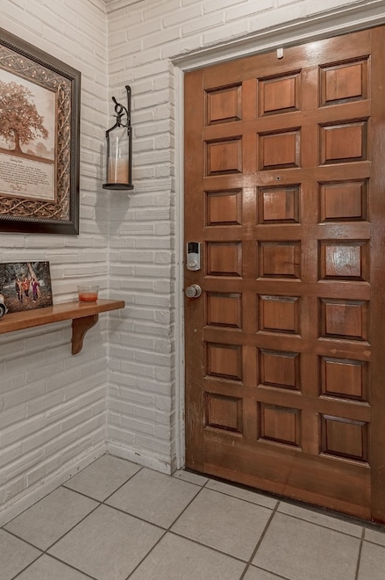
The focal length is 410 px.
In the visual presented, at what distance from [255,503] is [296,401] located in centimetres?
51

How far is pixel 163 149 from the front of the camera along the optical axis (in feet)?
6.86

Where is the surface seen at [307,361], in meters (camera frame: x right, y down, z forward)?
(0.52, 0.32, 1.96)

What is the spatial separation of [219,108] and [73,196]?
875 millimetres

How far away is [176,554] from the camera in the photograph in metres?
1.69

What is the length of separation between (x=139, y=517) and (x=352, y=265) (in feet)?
4.73

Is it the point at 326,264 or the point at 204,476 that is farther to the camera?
the point at 204,476

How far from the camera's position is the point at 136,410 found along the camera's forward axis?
2321 mm

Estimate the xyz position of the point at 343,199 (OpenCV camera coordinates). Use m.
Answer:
(0.65, -0.40, 1.81)

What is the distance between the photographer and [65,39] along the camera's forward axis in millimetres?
1922

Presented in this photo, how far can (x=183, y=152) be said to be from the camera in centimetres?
211

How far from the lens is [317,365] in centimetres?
194

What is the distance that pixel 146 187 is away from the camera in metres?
2.16

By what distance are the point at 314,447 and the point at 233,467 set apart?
17.0 inches

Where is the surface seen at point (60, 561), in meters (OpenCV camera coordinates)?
(-0.50, 1.01, 1.61)

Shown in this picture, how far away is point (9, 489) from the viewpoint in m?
1.82

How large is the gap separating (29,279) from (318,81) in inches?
62.2

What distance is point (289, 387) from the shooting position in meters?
2.01

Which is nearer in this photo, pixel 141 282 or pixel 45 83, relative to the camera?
pixel 45 83

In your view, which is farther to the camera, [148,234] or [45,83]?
[148,234]

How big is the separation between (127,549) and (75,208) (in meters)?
1.51
